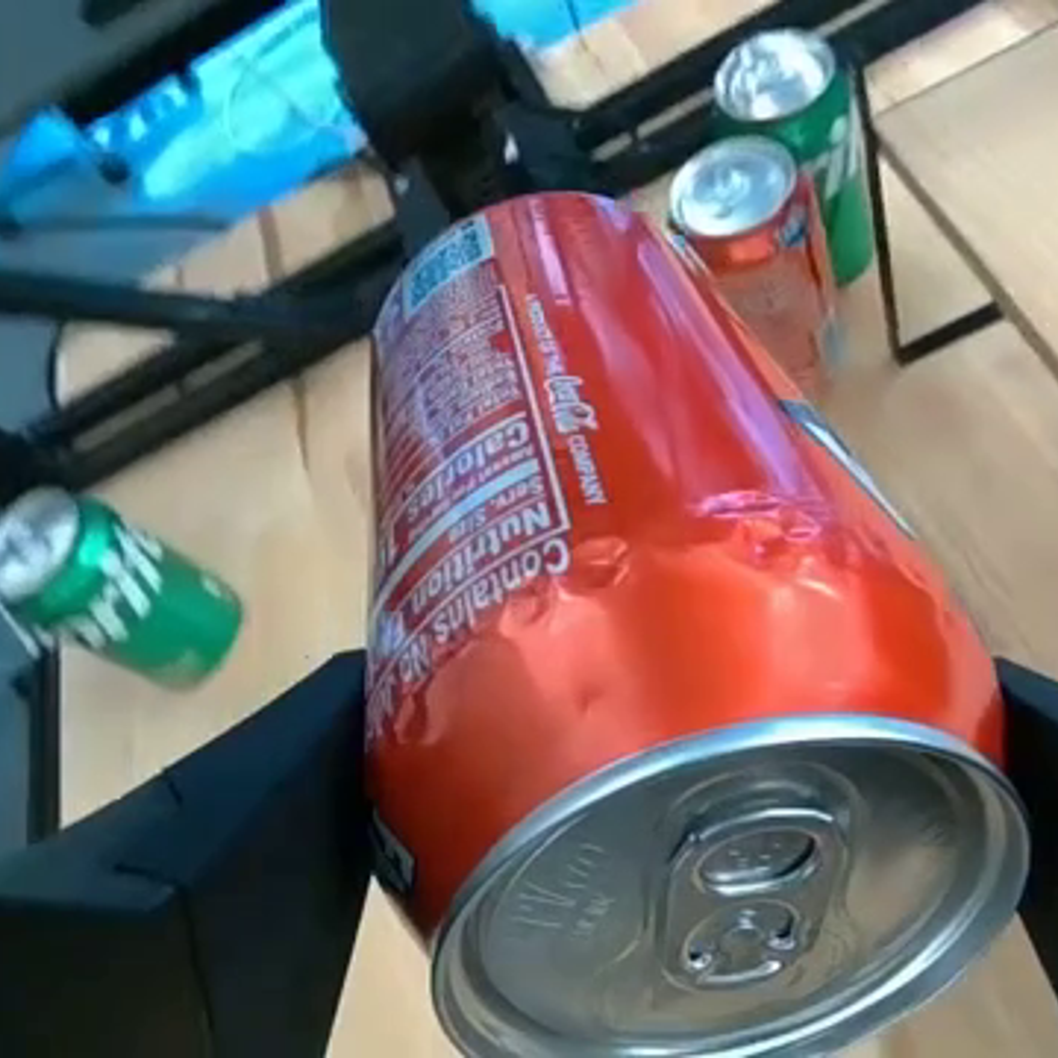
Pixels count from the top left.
### How wide is the green can at (92, 583) where the fingers would close on it? Answer in m. Just the number.
0.061

### How far away does the green can at (92, 583) sit from the point where this was shot? Answer in m. Just the number.
0.444

### I'd like the real length of the green can at (92, 583), please. Answer in m. Just the number.
0.124

